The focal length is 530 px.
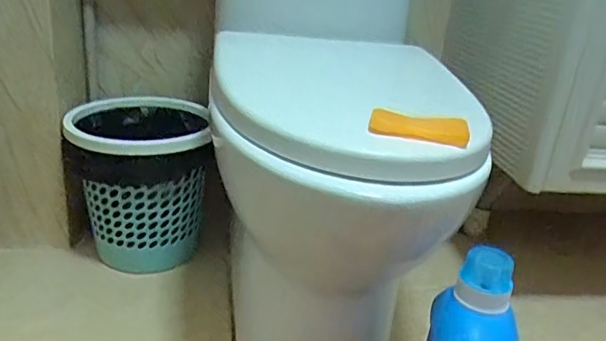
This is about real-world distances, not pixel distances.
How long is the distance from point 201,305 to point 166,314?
61mm

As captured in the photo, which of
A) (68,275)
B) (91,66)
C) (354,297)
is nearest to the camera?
(354,297)

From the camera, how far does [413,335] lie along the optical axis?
0.900m

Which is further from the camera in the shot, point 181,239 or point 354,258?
point 181,239

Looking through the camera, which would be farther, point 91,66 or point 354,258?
point 91,66

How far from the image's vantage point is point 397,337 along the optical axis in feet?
2.872

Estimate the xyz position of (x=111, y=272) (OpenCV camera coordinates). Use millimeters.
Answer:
(-349, 186, 965)

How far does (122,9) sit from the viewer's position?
3.441 feet

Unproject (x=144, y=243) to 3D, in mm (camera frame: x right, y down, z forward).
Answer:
(-283, 130, 947)

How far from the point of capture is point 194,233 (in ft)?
3.274

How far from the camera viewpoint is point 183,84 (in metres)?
1.136

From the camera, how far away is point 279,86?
97.9cm

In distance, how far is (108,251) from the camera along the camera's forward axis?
0.979m

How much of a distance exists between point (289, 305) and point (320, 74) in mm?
413

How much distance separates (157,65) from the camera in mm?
1112

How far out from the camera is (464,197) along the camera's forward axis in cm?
52.9

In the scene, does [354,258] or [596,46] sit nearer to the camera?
[354,258]

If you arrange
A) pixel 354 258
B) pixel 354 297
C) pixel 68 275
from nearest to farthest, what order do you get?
1. pixel 354 258
2. pixel 354 297
3. pixel 68 275

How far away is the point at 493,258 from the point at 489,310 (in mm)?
56

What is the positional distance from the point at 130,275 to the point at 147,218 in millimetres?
124

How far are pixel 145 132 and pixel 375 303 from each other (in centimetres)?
62.8

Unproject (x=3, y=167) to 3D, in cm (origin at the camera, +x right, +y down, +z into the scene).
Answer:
(-52.6, -0.6, 93.4)

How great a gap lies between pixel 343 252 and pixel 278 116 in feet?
1.607
